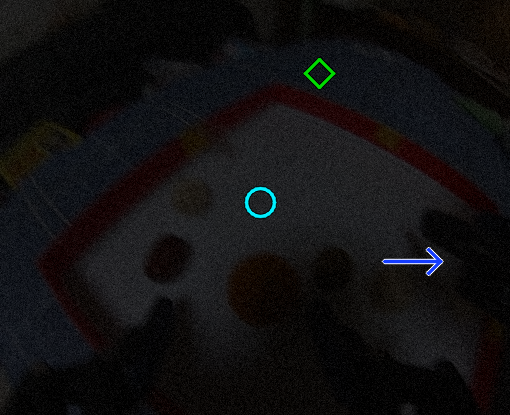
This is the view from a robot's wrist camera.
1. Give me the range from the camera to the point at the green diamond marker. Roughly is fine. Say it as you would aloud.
Thirteen inches
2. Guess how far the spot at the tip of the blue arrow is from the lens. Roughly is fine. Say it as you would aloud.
Six inches
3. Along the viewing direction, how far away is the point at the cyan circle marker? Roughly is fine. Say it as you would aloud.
Seven inches
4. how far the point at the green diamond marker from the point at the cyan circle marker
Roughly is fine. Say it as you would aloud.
Ten inches
